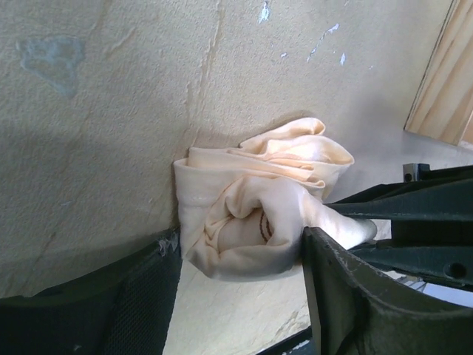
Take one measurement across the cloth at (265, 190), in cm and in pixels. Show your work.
Real span ≈ 6.7 cm
Endpoints: (252, 138), (287, 273)
Span in the image = √((287 - 252)² + (273 - 138)²) = 139 px
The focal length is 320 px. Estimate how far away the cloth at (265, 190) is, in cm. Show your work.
Distance = focal length × real span / span in the image = 320 × 6.7 / 139 = 15.4 cm
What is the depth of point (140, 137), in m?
0.118
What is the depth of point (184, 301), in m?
0.171
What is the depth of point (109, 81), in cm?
10.3
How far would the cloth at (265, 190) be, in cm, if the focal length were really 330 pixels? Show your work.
Distance = focal length × real span / span in the image = 330 × 6.7 / 139 = 15.9 cm
